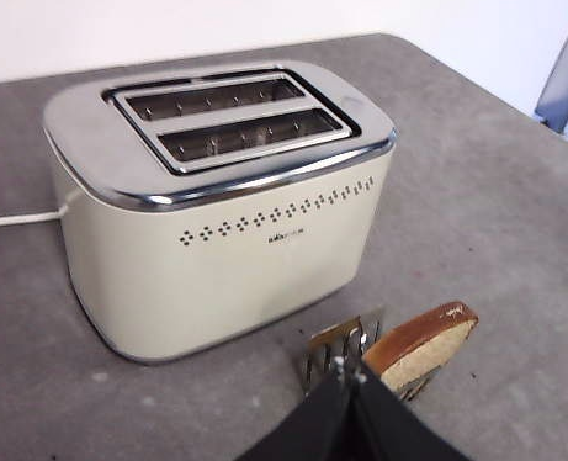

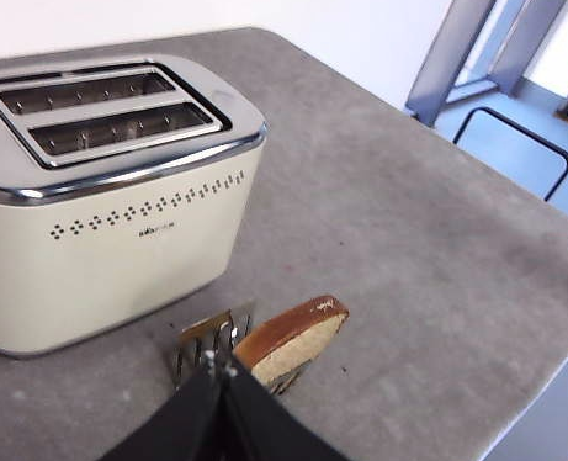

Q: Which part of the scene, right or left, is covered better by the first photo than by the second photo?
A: Left
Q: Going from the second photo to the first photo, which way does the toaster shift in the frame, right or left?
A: Right
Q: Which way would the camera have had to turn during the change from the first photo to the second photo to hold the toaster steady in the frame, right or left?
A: Left
